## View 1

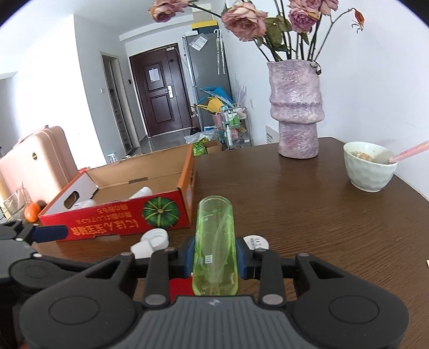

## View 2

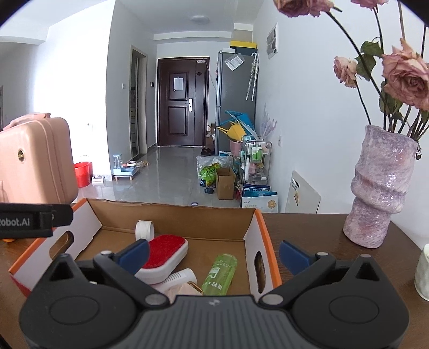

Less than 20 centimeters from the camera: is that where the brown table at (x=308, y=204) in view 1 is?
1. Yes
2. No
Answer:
2.
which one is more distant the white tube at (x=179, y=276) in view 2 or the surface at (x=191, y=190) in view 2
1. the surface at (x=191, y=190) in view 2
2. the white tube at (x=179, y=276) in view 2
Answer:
1.
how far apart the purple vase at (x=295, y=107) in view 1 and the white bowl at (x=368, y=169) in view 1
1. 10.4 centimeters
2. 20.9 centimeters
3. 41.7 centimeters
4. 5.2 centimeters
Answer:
2.
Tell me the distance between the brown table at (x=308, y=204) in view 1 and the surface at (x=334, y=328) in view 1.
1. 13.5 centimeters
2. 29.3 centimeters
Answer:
2.
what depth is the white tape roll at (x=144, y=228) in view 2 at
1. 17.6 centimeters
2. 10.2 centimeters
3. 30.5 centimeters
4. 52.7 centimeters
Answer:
3.
